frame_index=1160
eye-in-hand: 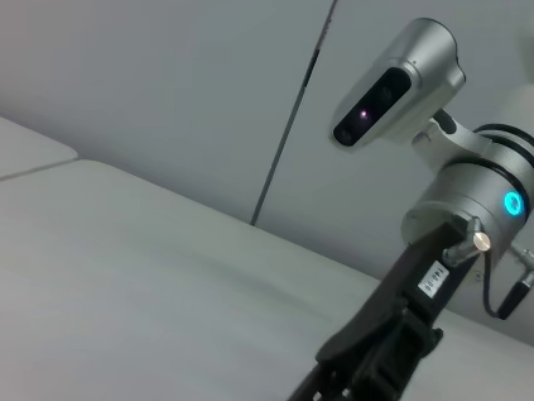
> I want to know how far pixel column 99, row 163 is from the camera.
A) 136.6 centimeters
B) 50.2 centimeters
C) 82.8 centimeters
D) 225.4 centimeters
C
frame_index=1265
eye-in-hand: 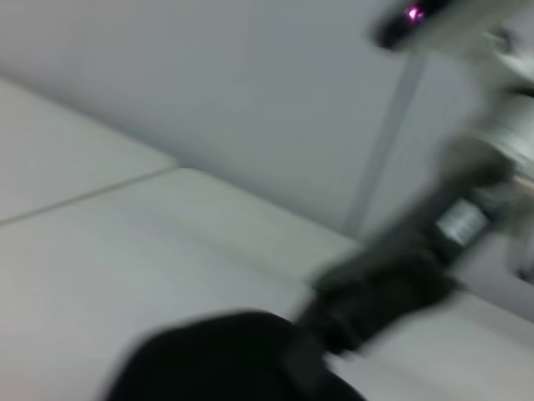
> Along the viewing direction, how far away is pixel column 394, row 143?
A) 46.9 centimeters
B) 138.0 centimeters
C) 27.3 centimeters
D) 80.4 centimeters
D
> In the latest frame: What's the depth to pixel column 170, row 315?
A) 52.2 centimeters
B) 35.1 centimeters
A
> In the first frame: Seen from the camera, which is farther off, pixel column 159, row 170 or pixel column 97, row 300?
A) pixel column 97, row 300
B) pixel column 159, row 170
B
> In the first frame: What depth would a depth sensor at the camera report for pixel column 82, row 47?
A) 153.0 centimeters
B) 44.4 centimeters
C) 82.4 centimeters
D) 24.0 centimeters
C
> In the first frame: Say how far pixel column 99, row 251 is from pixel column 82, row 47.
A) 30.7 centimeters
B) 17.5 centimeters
A
